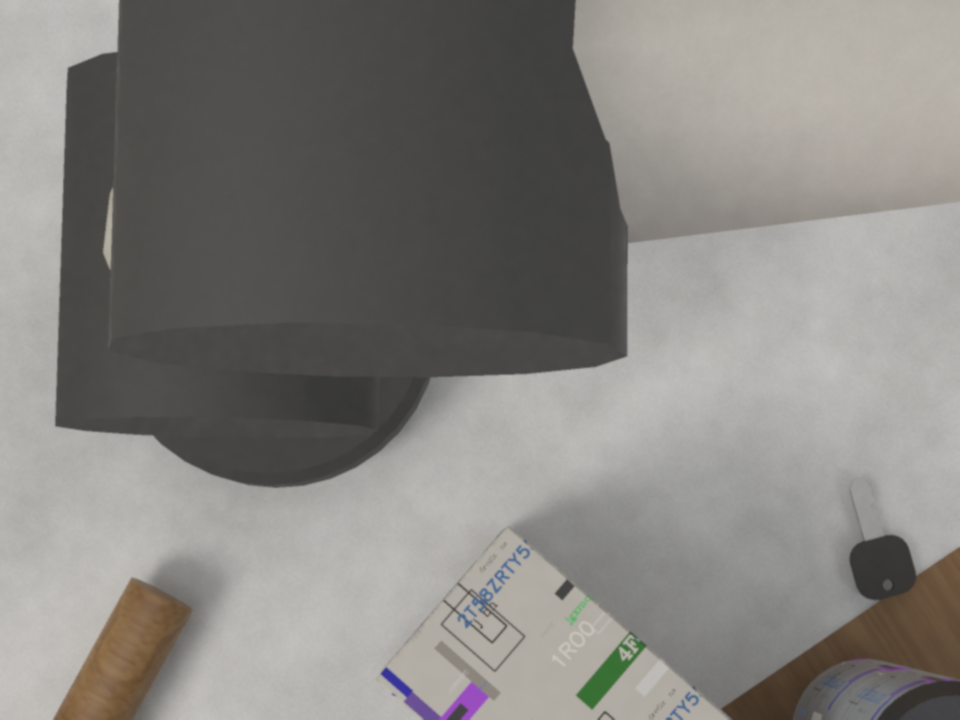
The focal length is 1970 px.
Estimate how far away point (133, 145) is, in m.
0.317
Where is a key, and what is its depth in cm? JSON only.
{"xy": [878, 552], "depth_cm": 71.0}
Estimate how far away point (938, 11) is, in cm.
32.8
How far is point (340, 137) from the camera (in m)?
0.297
